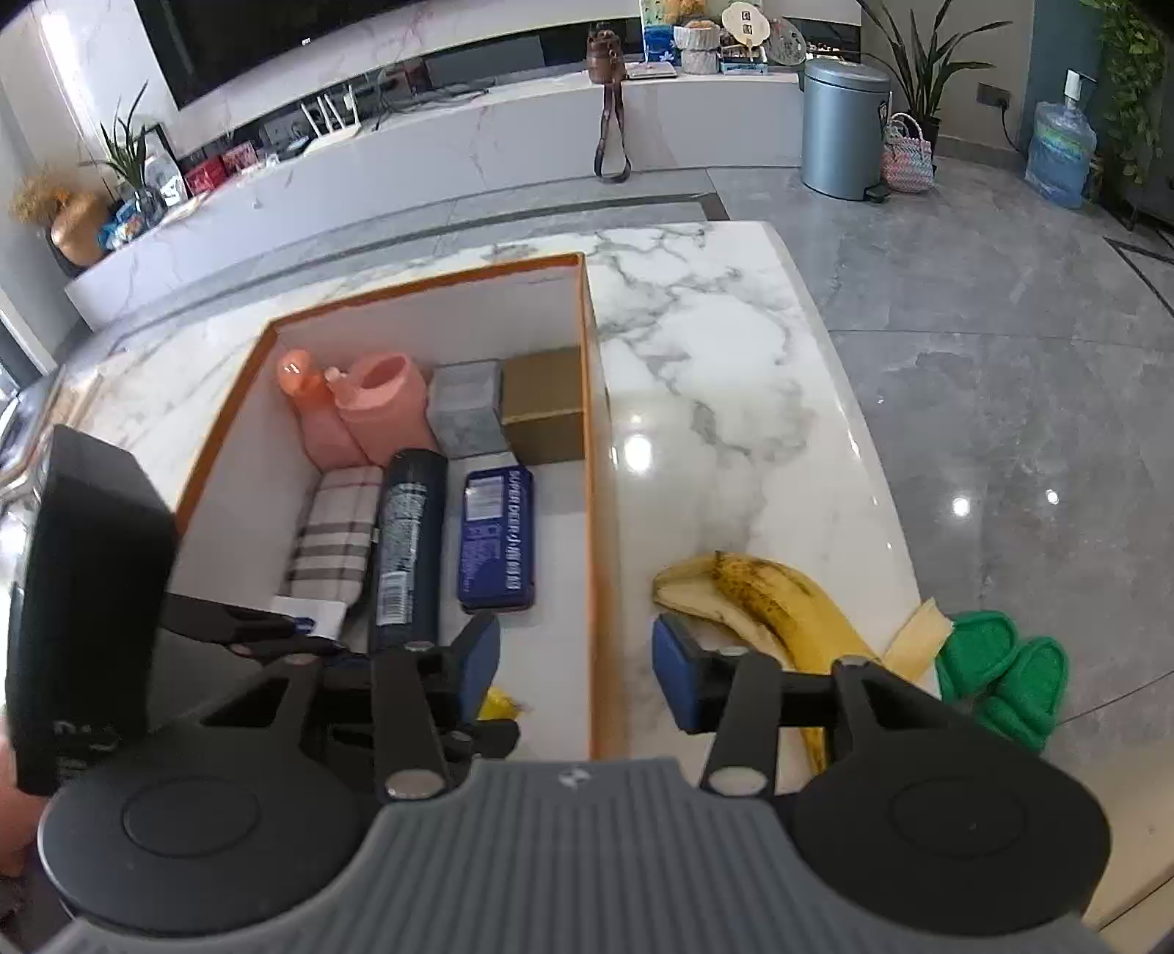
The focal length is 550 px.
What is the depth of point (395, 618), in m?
0.272
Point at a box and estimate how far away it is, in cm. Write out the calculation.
Position in the image: (540, 385)
Edge pixels: (538, 353), (547, 463)
Span in pixels = √((547 − 538)² + (463 − 353)²) = 110 px
Physical span ≈ 7.1 cm
Depth = focal length × physical span / span in pixels = 550 × 7.1 / 110 = 35.5 cm
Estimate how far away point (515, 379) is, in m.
0.340
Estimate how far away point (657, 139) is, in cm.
141.7
